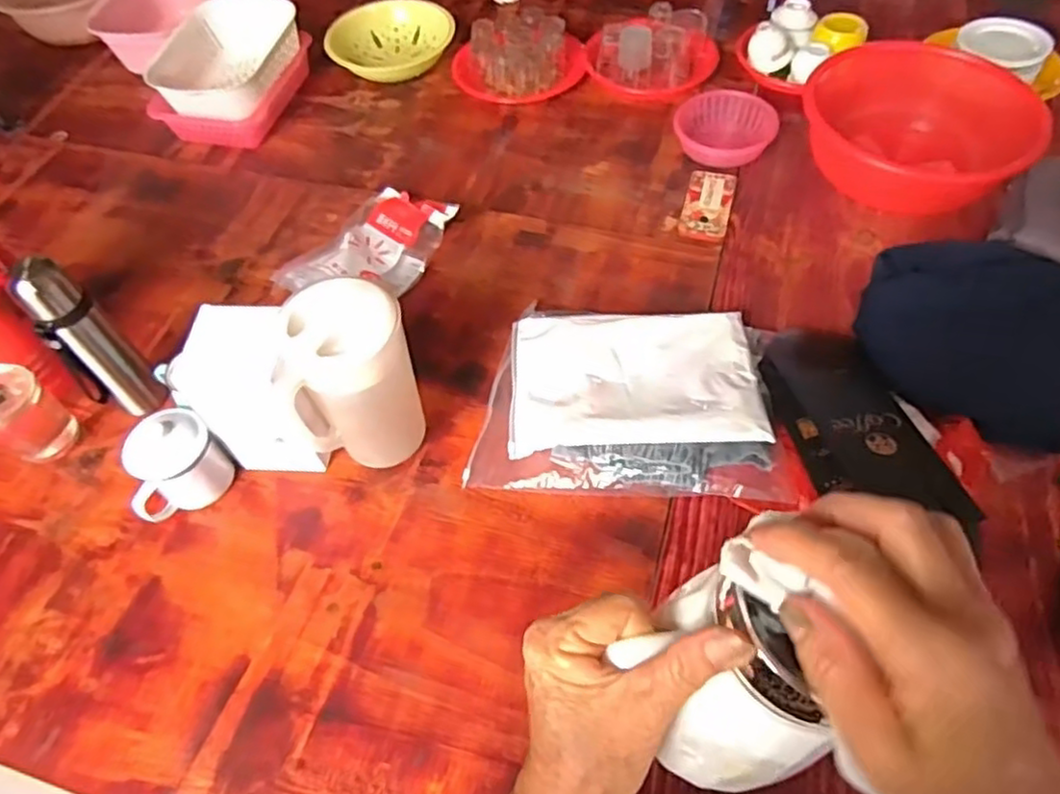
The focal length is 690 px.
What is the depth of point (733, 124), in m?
1.177
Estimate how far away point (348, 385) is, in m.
0.743
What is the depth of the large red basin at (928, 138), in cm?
112.3
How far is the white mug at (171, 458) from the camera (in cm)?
82.7
